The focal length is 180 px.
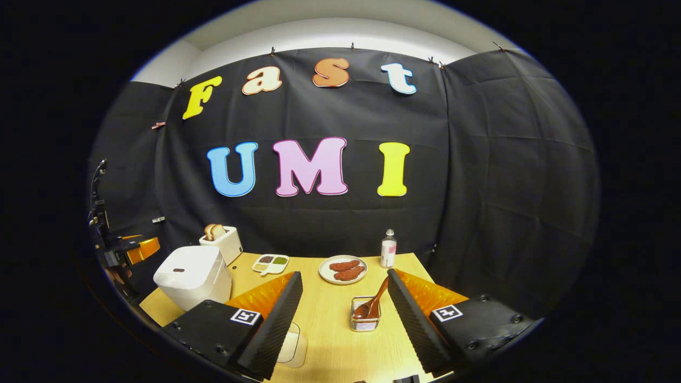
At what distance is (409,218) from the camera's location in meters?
0.919

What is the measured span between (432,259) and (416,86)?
4.122ft

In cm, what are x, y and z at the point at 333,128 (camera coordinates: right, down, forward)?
(-3.7, -35.4, 81.6)

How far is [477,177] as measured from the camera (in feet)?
2.267

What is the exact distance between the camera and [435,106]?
0.843 meters

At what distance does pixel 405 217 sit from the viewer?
36.10 inches

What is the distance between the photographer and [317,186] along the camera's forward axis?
0.858m

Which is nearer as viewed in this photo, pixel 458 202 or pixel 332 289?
pixel 332 289

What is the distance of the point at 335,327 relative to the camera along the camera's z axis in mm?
351

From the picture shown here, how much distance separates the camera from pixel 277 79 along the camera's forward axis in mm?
735

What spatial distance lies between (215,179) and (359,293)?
928 mm

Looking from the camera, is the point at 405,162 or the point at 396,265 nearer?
the point at 396,265

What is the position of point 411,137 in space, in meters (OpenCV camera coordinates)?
(0.387, -0.334, 0.855)

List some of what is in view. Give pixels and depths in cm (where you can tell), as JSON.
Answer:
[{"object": "small clear cup", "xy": [290, 344]}, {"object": "plate", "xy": [343, 270], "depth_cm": 65.5}, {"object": "toaster", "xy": [223, 240], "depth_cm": 64.6}, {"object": "divided dish", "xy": [270, 263], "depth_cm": 69.8}, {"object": "bottle", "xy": [387, 250], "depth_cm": 64.5}, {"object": "cooker", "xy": [193, 277]}]

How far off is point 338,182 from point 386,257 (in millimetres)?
457

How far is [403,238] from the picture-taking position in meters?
0.936

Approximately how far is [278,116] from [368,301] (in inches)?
37.67

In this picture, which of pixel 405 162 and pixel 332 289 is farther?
pixel 405 162
